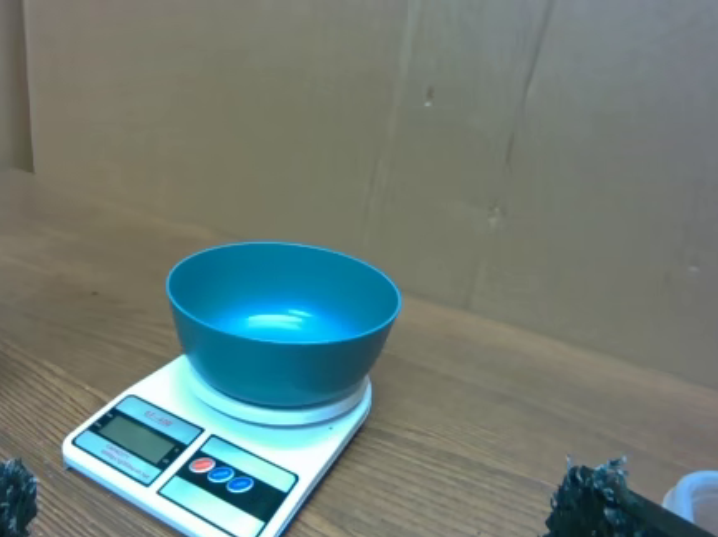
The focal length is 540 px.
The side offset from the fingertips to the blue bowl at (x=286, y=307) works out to 12mm left.
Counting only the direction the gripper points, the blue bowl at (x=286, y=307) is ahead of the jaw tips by 348mm.
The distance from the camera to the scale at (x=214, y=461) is 337mm.
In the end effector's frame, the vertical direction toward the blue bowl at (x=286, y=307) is down.
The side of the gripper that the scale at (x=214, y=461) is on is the left.
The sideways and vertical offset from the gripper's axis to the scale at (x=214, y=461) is 53mm left and 163mm down.
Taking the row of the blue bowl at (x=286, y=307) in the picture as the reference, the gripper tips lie below it.
